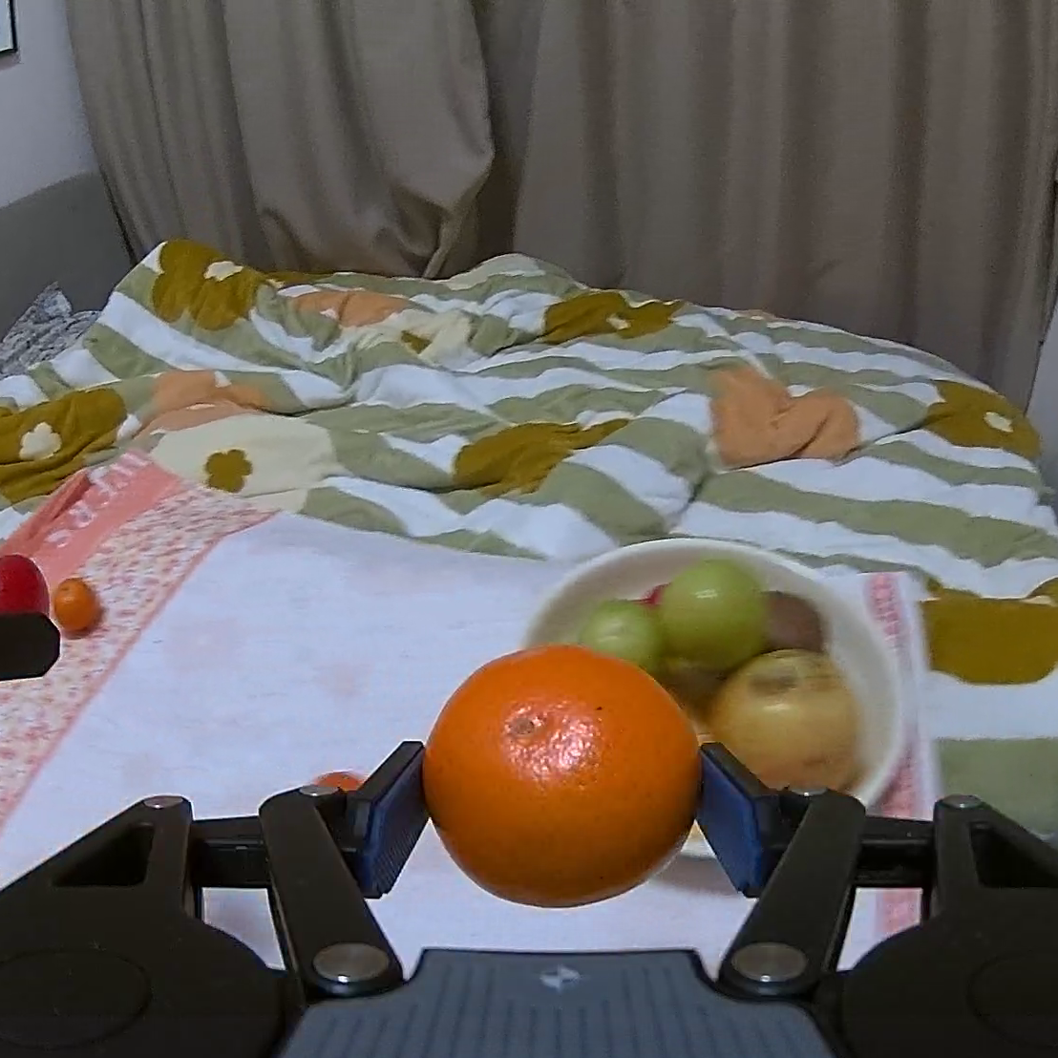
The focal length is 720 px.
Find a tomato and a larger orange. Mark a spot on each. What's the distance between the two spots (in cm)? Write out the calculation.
Tomato: pixel (9, 583), depth ≈ 16.3 cm
Larger orange: pixel (560, 769), depth ≈ 11.5 cm
Gap across the image ≈ 16.2 cm
Depth gap = 16.3 - 11.5 = 4.8 cm
Straight-line distance = √(gap across the image² + depth gap²) = √(16.2² + 4.8²) = 16.9 cm
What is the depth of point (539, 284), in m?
1.254
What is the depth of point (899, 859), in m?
0.085
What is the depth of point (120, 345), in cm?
105.5
